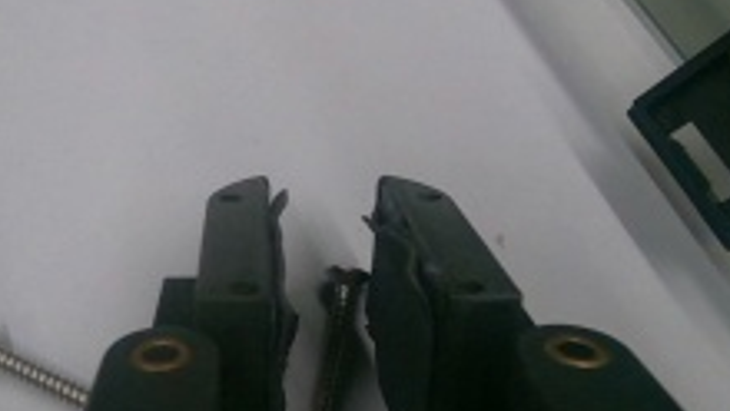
the point at <598, 137> depth (from camera)	13.1 cm
the point at <360, 233> distance from viewpoint	11.8 cm
which nearer the point at <525, 127> or the point at <416, 243>	The point at <416, 243>
depth difference (the point at <545, 207> farther than the point at <379, 233>)	3.6 cm
true distance the point at <360, 233> to the point at <379, 233>	3.0 cm
measured depth of the point at <240, 61>	13.1 cm
